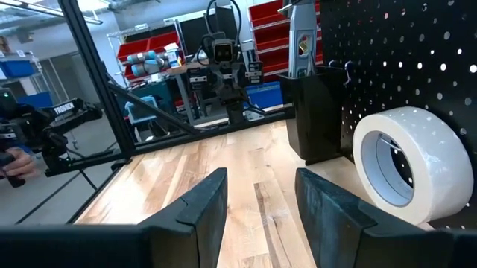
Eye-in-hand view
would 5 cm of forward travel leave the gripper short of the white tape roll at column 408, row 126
Yes
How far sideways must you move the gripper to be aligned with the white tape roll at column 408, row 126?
Right 13.8 cm
